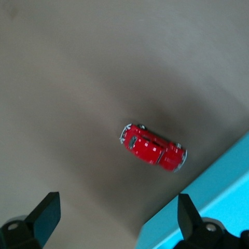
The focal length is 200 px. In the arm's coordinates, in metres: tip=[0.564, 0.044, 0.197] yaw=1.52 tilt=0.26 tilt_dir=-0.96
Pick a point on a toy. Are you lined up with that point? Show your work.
Toy: at (153, 147)
Spot straight below the gripper: (150, 128)
Offset right in the picture ≈ 0.009 m
Offset up in the picture ≈ -0.022 m
Picture right, in the arm's axes = (cos(yaw), sin(yaw)) = (cos(1.52), sin(1.52)) = (0.051, 0.999)
Picture up, in the arm's axes = (-sin(yaw), cos(yaw)) = (-0.999, 0.051)
Move = offset right × picture right + offset up × picture up = 0.009 × (0.051, 0.999) + (-0.022) × (-0.999, 0.051) = (0.022, 0.008) m
Target = tip + move = (0.564, 0.044) + (0.022, 0.008) = (0.586, 0.052) m
Length of the move = √(0.022² + 0.008²) = 0.023 m
Lined up (within 0.02 m)? 0.023 ≥ 0.02, so no
